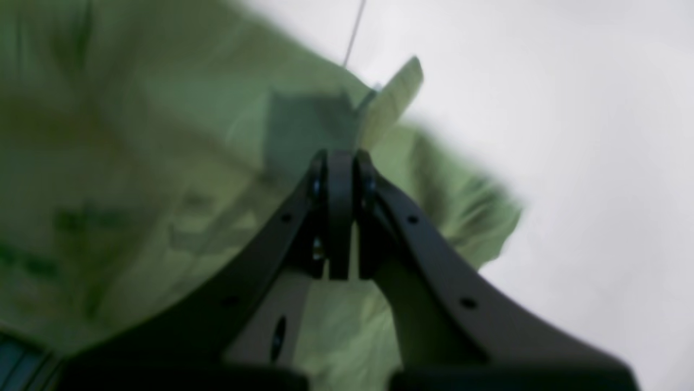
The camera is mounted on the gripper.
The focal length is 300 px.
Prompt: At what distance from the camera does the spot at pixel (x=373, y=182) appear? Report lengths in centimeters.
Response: ~9.3 centimeters

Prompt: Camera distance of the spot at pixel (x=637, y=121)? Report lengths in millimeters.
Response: ~181 millimeters

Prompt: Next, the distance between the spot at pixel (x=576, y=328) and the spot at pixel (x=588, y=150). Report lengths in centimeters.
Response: ~15.2 centimeters

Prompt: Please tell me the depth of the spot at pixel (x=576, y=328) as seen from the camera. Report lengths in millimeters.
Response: ~241 millimeters

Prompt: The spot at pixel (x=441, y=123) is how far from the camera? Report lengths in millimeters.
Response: ~174 millimeters

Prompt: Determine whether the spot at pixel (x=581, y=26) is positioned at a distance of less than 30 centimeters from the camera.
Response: Yes

